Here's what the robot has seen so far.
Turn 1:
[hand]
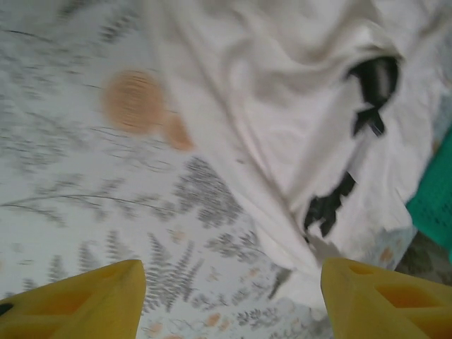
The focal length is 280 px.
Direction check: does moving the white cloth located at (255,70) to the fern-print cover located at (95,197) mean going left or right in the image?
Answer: Left.
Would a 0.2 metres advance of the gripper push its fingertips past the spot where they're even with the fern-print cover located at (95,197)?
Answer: Yes.
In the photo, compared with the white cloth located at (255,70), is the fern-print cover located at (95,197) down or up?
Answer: Down.
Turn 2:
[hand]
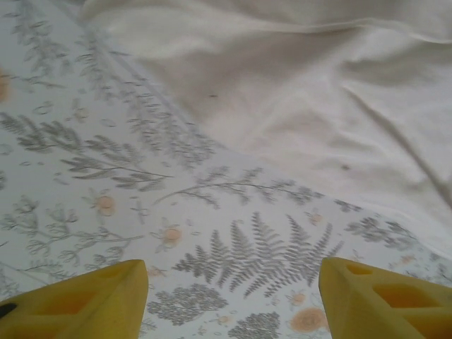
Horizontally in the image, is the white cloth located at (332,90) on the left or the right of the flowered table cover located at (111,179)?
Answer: Right.
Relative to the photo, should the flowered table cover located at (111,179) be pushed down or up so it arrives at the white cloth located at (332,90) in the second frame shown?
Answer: Up.
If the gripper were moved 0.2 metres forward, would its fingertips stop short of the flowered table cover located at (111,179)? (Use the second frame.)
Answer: No.
